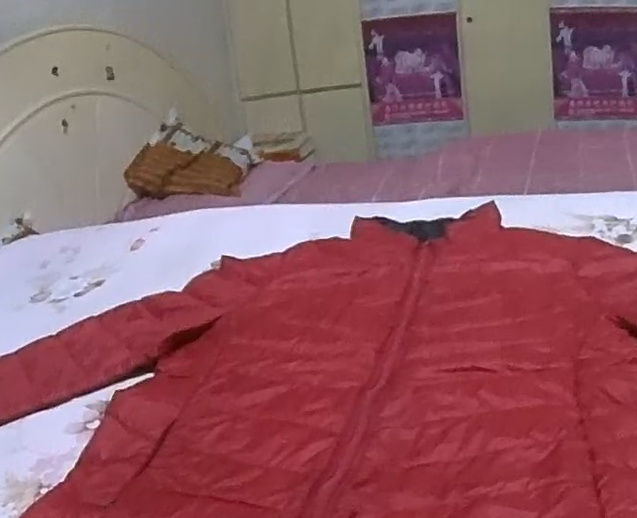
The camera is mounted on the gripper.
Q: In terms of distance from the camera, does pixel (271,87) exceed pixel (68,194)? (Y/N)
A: Y.
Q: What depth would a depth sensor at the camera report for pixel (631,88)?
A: 2.50 metres.
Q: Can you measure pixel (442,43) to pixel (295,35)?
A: 0.61 metres.
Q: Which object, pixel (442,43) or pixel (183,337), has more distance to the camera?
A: Pixel (442,43).
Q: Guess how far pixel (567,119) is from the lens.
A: 2.63 metres.
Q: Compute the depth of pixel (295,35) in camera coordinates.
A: 2.82 metres.
